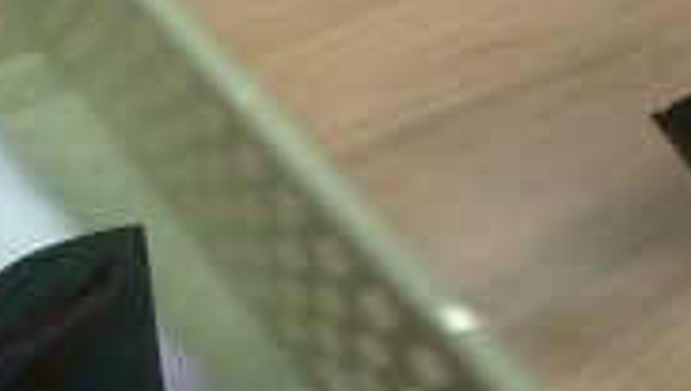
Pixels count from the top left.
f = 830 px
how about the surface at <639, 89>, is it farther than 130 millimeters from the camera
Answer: yes
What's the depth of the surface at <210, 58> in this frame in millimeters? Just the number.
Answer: 179
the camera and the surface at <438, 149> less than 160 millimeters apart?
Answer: no
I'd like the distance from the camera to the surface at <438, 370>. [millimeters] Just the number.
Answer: 147
